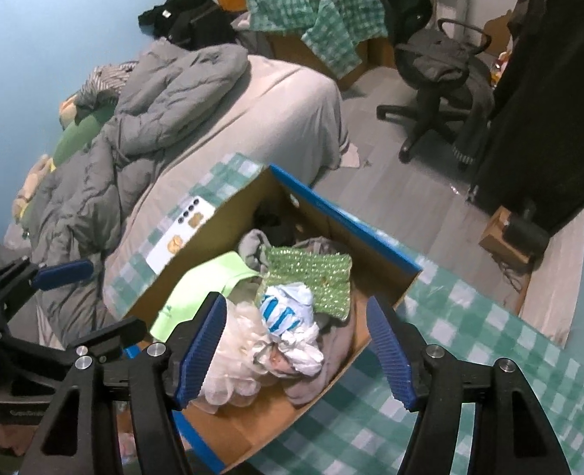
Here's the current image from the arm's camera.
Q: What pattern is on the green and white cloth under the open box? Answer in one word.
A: Checkered
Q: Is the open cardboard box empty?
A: No, it has several items inside it.
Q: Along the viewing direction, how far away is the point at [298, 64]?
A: About 145.2 cm
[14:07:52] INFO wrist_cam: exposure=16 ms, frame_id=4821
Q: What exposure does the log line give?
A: 16 ms
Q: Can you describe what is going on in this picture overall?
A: An open cardboard box with blue edges sits on a green and white cloth, holding crumpled plastic, wrappers and pieces of fabric. Black robotic gripper parts reach in from the left and the bottom. Behind the box are a bed with a grey quilt, a black office chair and a grey floor.
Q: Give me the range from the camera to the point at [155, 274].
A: About 41.1 cm
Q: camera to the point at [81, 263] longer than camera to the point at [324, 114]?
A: No
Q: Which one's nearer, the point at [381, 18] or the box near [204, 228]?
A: The box near [204, 228]
